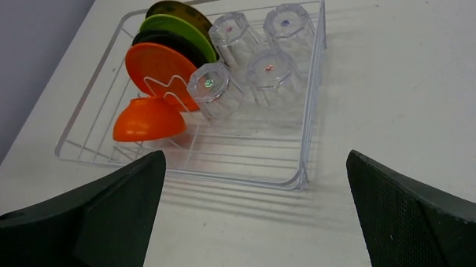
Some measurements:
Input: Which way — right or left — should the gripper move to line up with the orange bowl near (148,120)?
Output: left
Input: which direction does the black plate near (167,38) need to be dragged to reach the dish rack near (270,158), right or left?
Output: right
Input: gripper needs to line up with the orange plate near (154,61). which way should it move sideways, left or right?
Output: left
